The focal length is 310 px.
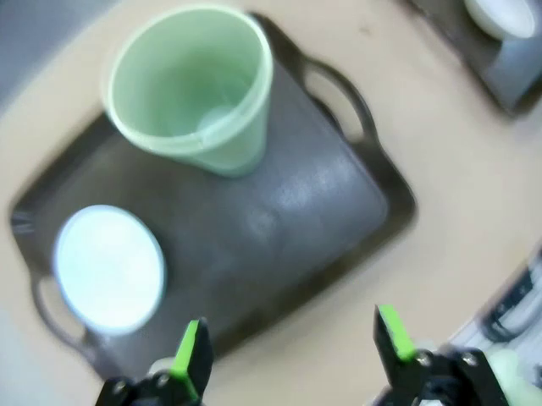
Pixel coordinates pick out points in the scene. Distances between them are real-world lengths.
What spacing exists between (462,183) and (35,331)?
21.48 inches

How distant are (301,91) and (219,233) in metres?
0.166

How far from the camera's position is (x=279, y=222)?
0.972 ft

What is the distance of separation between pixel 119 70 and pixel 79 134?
0.588 feet

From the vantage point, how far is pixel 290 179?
297 millimetres

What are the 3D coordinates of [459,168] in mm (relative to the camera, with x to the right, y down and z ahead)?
(237, -50, 324)

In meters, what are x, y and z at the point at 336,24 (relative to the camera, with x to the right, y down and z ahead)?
(0.082, -0.217, 0.308)

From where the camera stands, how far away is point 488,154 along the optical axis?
330 millimetres

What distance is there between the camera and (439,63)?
0.320 meters

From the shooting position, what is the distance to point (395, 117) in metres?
0.314

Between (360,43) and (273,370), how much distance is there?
1.255 feet

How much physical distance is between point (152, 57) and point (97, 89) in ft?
0.530

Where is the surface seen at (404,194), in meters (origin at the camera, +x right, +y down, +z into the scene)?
(0.150, -0.016, 0.311)

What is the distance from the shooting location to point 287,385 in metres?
0.305

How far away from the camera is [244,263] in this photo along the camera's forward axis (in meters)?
0.292

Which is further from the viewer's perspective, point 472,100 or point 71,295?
point 472,100

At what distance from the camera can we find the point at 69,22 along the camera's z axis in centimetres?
27.7

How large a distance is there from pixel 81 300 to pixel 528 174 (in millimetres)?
592

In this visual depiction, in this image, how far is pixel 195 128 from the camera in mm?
281
